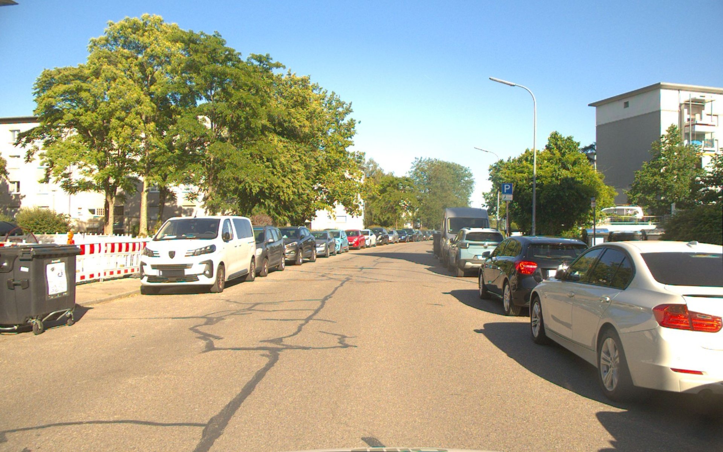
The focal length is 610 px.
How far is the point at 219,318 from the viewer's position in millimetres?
10385

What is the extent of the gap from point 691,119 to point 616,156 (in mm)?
9274

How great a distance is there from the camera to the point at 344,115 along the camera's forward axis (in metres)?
67.9

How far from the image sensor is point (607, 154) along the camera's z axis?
73303 mm

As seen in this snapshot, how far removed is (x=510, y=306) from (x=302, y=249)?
16398 mm

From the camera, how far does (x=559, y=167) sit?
109ft

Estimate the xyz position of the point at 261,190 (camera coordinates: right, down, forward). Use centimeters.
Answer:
(-974, -281, 5593)

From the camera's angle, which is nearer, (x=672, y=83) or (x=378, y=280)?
(x=378, y=280)

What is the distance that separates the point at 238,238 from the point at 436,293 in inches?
228

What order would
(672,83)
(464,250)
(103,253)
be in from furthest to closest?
1. (672,83)
2. (464,250)
3. (103,253)

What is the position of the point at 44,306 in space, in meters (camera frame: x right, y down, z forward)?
(-4.89, 1.22, 9.21)

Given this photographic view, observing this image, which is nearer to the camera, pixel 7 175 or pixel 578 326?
pixel 578 326

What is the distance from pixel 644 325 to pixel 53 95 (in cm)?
4370

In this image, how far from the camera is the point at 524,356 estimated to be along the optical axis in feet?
24.4

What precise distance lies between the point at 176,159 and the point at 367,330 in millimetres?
32469

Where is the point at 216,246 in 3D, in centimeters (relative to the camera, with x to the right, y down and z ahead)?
(-369, 57, 1487)

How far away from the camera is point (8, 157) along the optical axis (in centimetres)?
6896

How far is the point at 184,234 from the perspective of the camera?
1527 centimetres

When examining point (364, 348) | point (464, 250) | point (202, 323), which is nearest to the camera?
point (364, 348)

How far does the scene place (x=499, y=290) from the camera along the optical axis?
46.2 ft

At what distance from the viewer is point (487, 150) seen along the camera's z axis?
58.7m

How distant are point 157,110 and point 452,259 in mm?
28091

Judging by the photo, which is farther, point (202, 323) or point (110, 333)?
point (202, 323)
